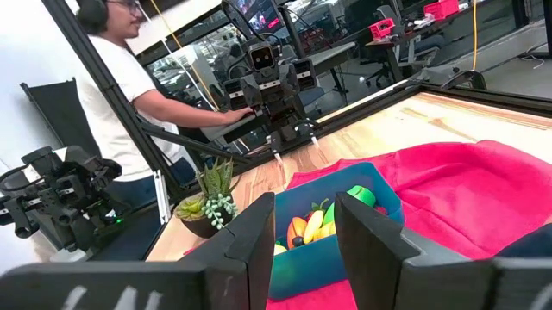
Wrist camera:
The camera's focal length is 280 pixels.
Depth-wise, along the approach, the banana at (315, 220) lies in front of the fingers by 7.7in.
In the left-right direction, the banana at (315, 220) is displaced from the claw by 1.2in right.
Seen from the wrist camera, the banana at (315, 220) sits off the gripper axis vertically, at 5.5in down.
